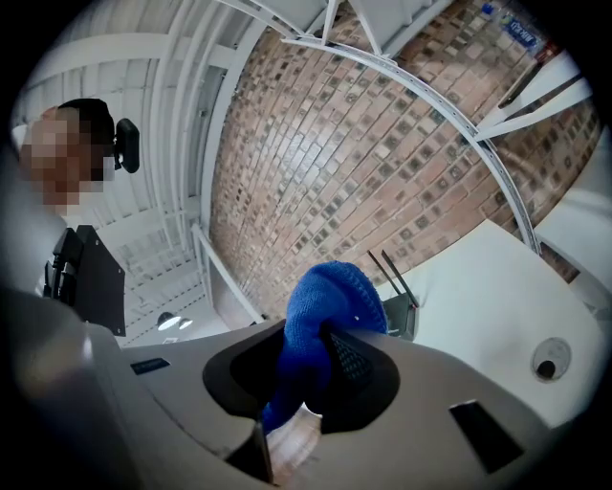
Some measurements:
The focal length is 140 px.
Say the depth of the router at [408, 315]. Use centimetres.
Maybe 32.8 centimetres.
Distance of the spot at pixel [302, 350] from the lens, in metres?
0.077 metres or so.
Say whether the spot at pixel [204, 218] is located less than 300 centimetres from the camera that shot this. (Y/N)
Y
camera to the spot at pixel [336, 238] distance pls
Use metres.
About 0.763 metres from the camera.
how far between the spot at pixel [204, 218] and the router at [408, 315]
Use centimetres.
Roughly 245.9 centimetres in a straight line.
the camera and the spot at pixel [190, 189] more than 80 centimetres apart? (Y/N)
Y
